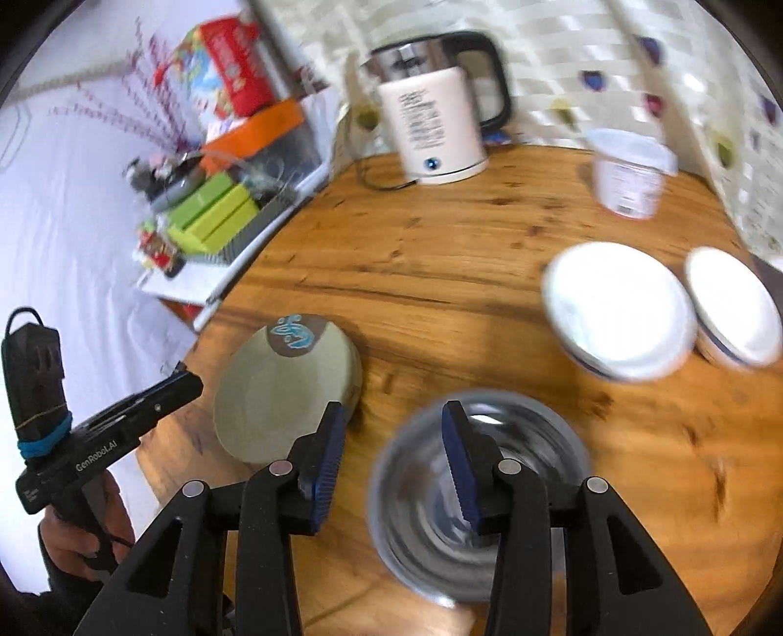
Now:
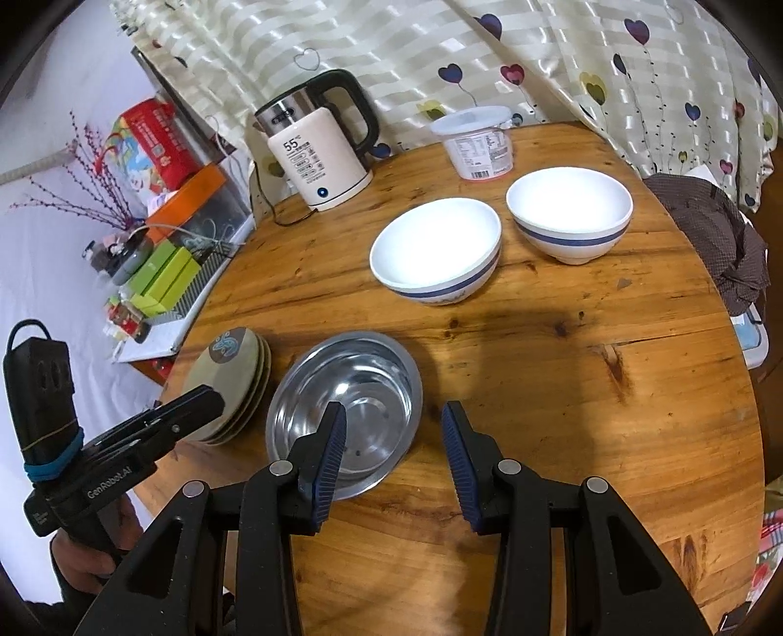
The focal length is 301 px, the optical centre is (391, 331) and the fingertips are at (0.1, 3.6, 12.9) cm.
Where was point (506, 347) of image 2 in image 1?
[648, 442]
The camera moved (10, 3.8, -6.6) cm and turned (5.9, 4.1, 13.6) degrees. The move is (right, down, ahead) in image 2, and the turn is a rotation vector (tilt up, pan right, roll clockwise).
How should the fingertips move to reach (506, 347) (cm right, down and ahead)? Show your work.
In image 1: (648, 442)
Lens distortion: too large to triangulate
Depth ≈ 21.6 cm
Right of the camera ≈ 8.7 cm
Down from the camera ≈ 1.1 cm
From the fingertips = (right, down, depth) − fingertips = (8.7, 1.1, 21.6) − (0.1, 3.6, 12.9) = (8.6, -2.5, 8.7) cm
Would the fingertips close on that exact spot? no
